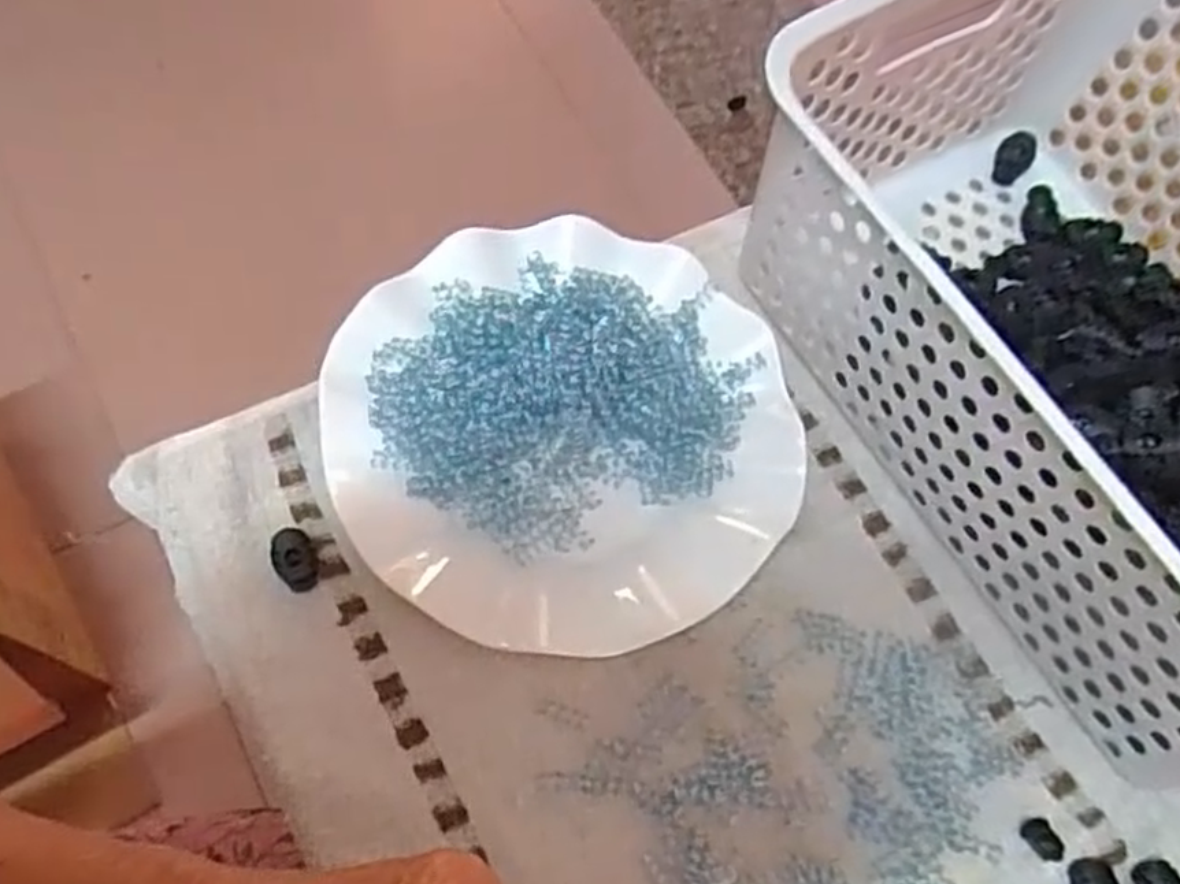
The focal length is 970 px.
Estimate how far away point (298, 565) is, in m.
0.370
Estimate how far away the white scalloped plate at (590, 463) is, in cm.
38.7
